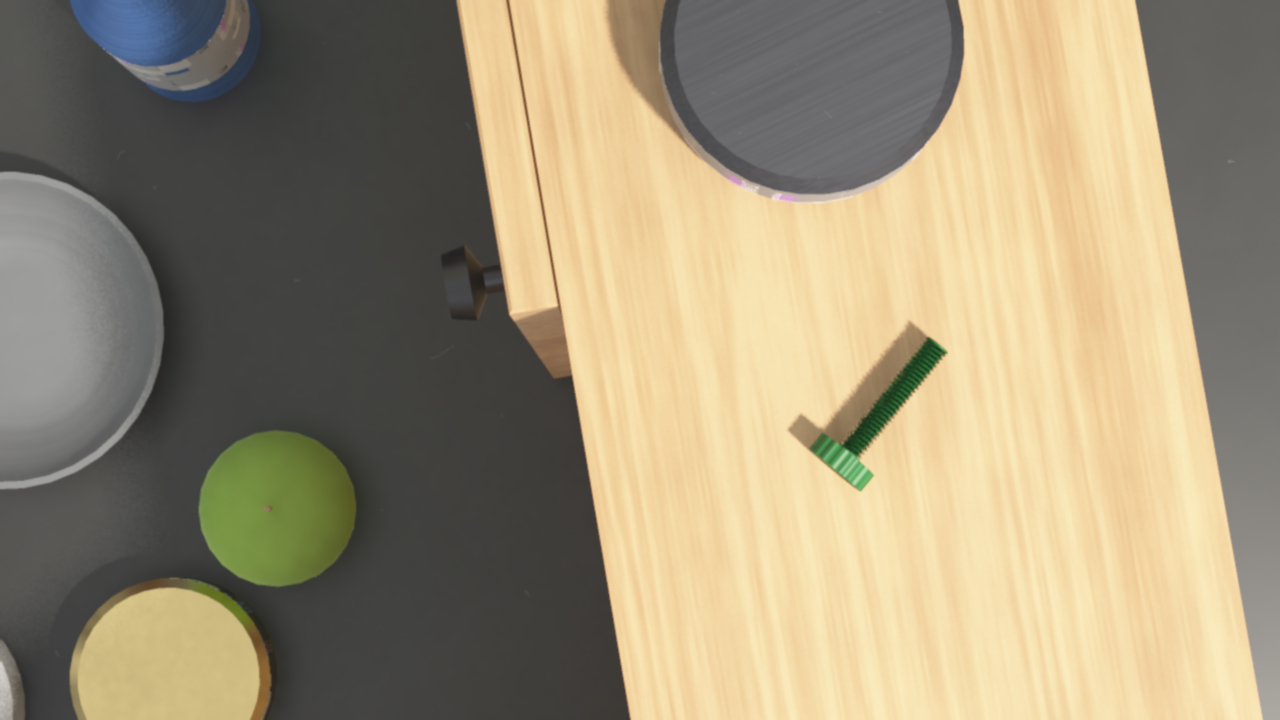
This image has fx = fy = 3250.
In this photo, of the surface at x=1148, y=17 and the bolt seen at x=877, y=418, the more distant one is the surface at x=1148, y=17.
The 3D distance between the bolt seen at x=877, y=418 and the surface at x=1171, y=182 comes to 53.6 cm.
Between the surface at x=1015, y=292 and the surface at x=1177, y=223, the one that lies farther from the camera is the surface at x=1177, y=223.
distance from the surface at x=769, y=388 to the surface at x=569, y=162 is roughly 8.7 cm
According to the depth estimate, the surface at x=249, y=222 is 142.1 cm from the camera.
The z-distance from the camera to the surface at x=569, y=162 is 93.6 cm.
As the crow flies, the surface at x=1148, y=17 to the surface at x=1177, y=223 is 9.1 cm.
